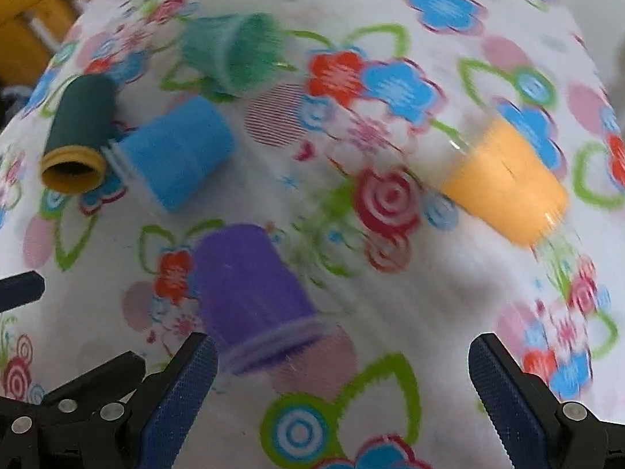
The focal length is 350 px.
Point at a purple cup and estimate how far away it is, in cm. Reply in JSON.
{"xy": [260, 316], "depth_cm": 16.4}
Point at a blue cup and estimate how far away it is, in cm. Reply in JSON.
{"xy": [167, 158], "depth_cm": 21.2}
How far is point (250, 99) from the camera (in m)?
0.28
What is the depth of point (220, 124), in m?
0.23
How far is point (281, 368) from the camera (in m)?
0.22
